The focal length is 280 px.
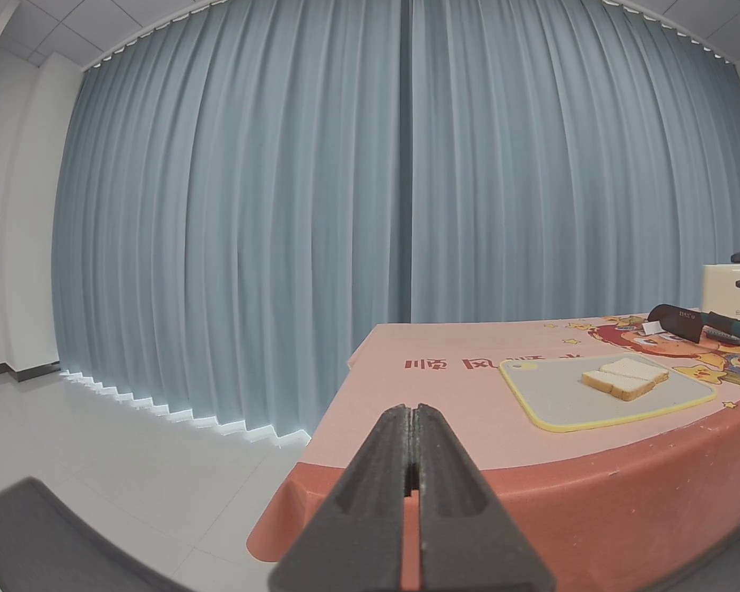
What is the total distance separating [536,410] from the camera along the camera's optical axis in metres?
0.252

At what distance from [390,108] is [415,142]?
0.762 feet

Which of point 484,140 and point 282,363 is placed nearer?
point 484,140

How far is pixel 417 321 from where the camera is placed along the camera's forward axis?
121.4 cm

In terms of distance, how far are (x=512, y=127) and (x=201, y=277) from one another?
1.787 m

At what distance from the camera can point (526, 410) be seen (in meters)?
0.257

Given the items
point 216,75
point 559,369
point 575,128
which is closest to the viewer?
point 559,369

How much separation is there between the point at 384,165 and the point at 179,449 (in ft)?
5.843

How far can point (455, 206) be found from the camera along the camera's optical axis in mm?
1171

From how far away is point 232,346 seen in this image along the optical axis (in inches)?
55.81

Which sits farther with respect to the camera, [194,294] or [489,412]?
[194,294]

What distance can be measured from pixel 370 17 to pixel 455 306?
1674 millimetres

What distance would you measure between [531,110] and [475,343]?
1292mm

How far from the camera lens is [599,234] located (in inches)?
42.47

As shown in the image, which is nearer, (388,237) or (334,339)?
(388,237)

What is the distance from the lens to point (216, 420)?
148.1 centimetres

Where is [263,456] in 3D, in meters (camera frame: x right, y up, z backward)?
(-0.548, -0.811, -1.275)

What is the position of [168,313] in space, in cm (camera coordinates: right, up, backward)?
(-119.2, -12.2, -145.8)

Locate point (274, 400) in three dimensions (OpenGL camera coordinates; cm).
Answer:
(-50.4, -55.0, -139.8)

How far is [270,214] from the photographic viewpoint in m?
1.285

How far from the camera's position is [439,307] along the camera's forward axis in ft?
4.046

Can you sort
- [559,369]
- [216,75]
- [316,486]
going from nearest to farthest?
[316,486] < [559,369] < [216,75]

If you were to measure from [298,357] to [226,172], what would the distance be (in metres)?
1.036
